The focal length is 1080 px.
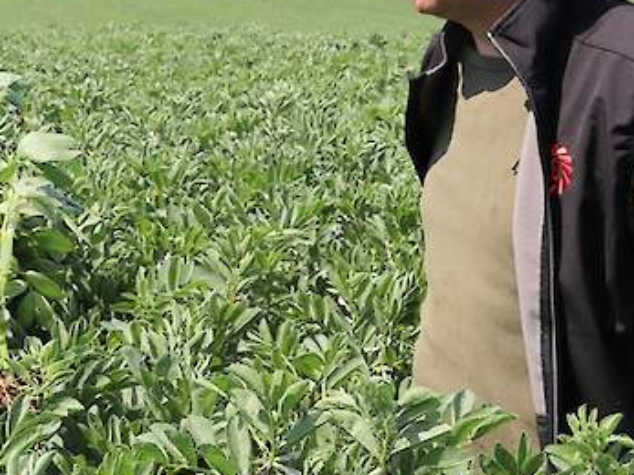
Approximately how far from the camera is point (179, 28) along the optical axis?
30918 mm

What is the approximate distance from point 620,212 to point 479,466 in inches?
24.9

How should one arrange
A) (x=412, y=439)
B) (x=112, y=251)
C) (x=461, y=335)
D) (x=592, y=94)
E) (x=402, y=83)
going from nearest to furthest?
(x=412, y=439) < (x=592, y=94) < (x=461, y=335) < (x=112, y=251) < (x=402, y=83)

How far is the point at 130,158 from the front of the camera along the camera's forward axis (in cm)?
539

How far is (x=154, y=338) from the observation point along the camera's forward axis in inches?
104

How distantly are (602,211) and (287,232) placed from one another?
1.53 metres

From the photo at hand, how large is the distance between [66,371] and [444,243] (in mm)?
1076

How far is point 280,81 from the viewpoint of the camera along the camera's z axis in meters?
11.7

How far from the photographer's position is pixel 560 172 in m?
2.45

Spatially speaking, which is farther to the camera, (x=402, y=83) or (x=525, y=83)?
(x=402, y=83)

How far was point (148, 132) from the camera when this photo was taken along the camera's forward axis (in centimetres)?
683

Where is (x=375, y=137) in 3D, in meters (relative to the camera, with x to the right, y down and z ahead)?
(0.36, -0.64, 7.02)

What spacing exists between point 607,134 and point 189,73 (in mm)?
11743

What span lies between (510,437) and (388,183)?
263cm

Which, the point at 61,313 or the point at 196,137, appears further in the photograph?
the point at 196,137

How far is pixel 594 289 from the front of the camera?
2491 millimetres

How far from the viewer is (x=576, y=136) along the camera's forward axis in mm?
2393

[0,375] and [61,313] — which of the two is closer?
[0,375]

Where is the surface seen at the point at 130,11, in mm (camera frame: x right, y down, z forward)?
(-8927, -10849, 50961)

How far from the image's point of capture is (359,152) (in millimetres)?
6515

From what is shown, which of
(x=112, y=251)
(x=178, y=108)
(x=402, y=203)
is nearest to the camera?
(x=112, y=251)

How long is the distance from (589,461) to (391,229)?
2.21 metres

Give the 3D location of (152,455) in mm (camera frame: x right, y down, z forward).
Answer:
(-304, 402, 1994)
